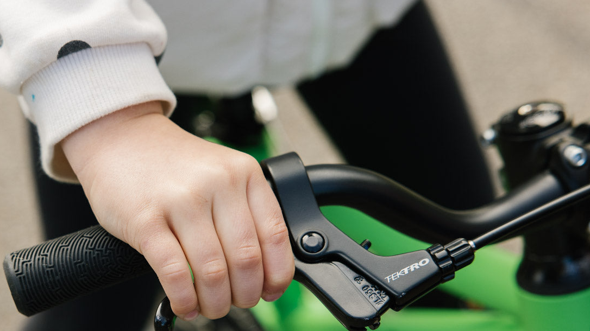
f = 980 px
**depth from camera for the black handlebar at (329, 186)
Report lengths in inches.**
The black handlebar at (329, 186) sits about 16.1 in away.

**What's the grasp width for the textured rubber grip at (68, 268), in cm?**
Roughly 2.5 cm.

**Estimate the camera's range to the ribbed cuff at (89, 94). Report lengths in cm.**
42.6 cm from the camera.

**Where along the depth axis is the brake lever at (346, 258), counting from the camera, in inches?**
Maybe 15.6 in.

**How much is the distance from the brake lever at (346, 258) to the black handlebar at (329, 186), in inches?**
That's roughly 1.3 in.

